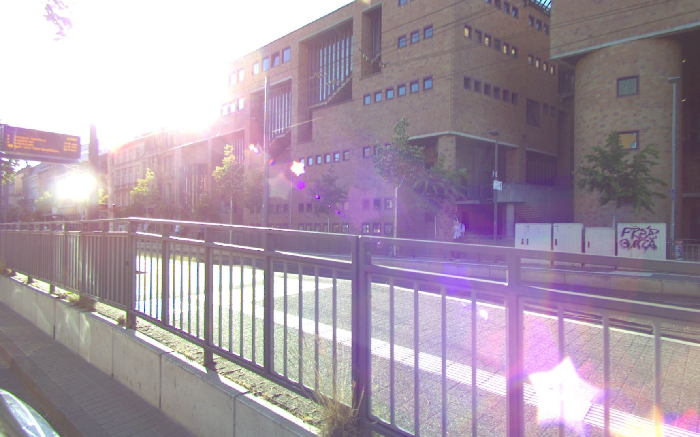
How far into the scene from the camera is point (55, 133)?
10745 mm

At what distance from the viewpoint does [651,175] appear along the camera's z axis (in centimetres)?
1972

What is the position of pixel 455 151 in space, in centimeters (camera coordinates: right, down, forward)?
(782, -488, 3000)

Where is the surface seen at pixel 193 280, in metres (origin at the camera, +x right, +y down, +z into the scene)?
(-2.49, 0.96, 6.48)

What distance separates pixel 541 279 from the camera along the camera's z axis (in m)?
10.6

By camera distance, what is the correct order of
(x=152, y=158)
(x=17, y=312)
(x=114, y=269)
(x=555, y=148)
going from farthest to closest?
1. (x=152, y=158)
2. (x=555, y=148)
3. (x=17, y=312)
4. (x=114, y=269)

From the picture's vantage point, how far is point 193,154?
57796 millimetres

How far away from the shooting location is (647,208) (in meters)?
19.5

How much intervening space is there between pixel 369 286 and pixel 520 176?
2849 cm

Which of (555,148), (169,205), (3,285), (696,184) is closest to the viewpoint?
(3,285)

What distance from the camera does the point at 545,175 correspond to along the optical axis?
38874 mm

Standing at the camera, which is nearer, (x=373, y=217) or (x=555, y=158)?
(x=373, y=217)

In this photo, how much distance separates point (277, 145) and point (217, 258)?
2765 centimetres

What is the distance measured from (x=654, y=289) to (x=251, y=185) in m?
41.4

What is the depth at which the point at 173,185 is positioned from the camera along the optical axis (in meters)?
58.7

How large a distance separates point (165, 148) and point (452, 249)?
2251 inches

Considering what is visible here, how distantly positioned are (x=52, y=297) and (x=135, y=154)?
238 feet

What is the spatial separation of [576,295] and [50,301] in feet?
30.2

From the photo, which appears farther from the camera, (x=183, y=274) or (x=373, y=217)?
(x=373, y=217)

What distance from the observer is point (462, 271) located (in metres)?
12.1

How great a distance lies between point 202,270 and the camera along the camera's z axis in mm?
7956

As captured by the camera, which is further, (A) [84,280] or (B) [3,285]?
(B) [3,285]

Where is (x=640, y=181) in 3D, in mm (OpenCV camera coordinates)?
(14498, -1808, 19944)
